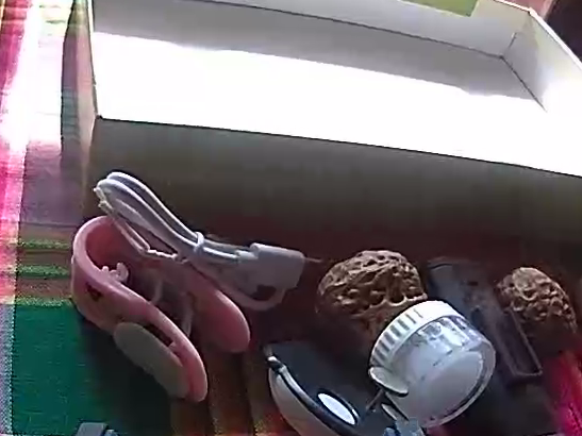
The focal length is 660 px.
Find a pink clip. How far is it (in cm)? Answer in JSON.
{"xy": [115, 281], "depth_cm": 15.3}
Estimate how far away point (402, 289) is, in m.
0.17
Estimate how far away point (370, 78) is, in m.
0.28
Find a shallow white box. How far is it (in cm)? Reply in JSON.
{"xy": [256, 79], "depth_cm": 25.4}
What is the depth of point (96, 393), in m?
0.15
